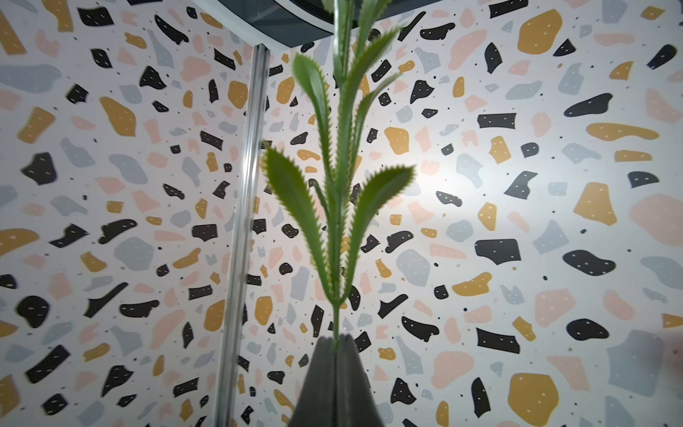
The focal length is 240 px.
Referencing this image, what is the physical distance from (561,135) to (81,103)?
72.5 cm

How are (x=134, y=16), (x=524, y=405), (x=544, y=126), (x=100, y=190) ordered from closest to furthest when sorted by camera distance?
1. (x=524, y=405)
2. (x=544, y=126)
3. (x=100, y=190)
4. (x=134, y=16)

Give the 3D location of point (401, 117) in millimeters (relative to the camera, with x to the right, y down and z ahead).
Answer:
(125, -169, 460)

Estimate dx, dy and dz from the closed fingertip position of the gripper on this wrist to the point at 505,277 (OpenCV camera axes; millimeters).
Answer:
(251, 40, 261)

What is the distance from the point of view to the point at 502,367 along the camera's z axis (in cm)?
34.6

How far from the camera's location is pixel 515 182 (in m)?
0.365

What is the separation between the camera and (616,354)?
0.295 metres

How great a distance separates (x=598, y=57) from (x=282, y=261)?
0.620m

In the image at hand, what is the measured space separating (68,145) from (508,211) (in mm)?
674

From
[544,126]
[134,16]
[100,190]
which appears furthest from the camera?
[134,16]

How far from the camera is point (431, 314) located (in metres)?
0.398

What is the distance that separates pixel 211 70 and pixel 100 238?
384 millimetres

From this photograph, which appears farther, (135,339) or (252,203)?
(252,203)

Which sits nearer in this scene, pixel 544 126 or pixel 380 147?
pixel 544 126

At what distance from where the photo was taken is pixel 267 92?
63.0 centimetres

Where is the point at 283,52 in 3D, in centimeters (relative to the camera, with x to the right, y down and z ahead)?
(-13.6, -38.4, 61.9)

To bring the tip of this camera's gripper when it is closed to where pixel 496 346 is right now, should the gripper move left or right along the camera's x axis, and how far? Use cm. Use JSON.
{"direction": "right", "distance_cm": 23.4}

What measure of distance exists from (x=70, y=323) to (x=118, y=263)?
0.311ft

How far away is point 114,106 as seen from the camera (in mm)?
406

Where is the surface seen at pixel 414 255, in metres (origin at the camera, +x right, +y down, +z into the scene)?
(0.138, 0.070, 0.421)

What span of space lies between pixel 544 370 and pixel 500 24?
1.629 feet

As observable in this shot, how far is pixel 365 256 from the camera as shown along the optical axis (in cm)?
46.2

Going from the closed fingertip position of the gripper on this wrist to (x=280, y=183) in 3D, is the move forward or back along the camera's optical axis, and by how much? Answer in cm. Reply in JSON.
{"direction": "back", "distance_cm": 1.7}

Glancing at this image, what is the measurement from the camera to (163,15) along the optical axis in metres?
0.459

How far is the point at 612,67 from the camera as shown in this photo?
329 millimetres

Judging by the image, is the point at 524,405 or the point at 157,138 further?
the point at 157,138

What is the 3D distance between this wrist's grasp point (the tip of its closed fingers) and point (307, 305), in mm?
440
